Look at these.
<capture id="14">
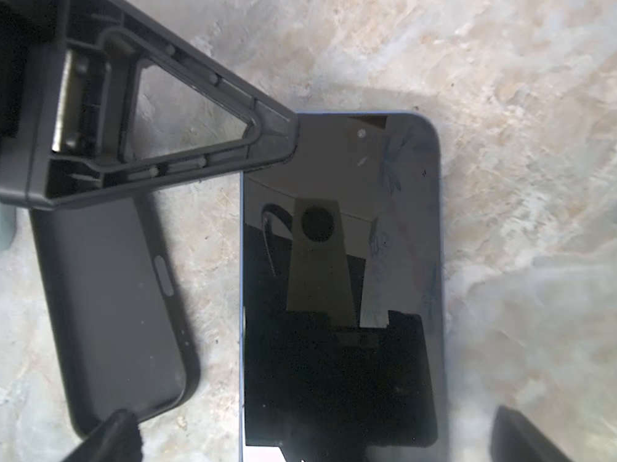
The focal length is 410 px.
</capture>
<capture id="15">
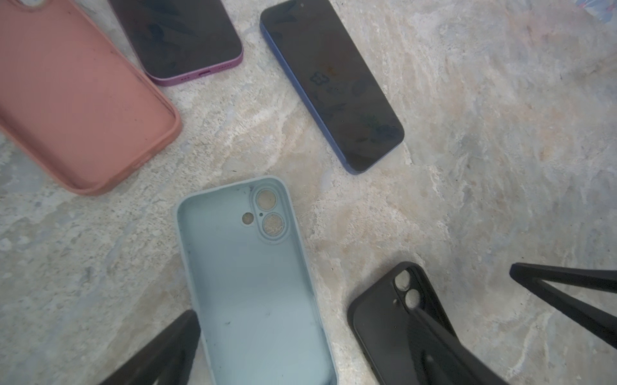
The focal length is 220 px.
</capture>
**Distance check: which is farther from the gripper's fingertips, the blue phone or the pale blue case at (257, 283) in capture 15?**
blue phone

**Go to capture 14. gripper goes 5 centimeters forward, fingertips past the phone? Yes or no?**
Yes.

